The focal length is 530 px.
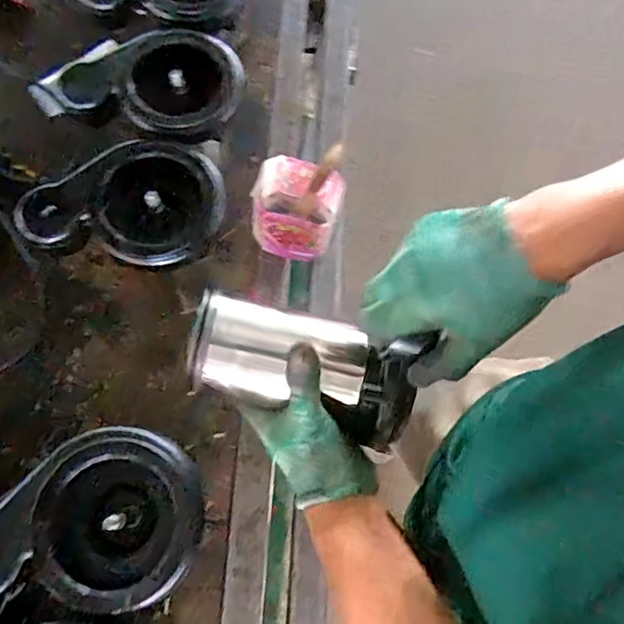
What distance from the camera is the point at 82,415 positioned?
54.7 cm

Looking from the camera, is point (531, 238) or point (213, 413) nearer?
point (531, 238)

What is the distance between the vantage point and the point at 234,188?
656 mm

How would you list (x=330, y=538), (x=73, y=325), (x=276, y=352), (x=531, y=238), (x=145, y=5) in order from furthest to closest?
(x=73, y=325)
(x=145, y=5)
(x=276, y=352)
(x=330, y=538)
(x=531, y=238)

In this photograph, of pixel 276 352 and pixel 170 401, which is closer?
pixel 276 352

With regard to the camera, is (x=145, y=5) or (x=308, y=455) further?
(x=145, y=5)

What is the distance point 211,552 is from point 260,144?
45.9 centimetres

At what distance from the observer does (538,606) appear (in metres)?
0.311

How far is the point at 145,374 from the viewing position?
570 millimetres

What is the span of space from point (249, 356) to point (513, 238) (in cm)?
22.6

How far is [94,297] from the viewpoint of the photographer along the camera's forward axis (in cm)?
59.0

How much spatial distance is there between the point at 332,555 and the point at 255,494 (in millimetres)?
179

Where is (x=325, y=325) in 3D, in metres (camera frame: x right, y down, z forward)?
(0.011, 0.011, 0.473)

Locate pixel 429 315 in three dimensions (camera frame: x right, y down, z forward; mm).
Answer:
(77, 2, 363)

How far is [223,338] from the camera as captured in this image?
1.480ft

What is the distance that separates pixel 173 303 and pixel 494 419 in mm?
348

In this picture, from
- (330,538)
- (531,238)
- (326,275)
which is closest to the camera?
(531,238)

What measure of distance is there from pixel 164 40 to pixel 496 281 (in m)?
0.365

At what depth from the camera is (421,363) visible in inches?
15.45

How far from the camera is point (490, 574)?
35.5 centimetres

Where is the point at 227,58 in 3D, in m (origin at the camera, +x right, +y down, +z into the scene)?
(-0.080, -0.239, 0.489)

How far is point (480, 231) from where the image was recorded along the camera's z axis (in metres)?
0.354

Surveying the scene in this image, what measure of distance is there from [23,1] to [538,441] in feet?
2.649
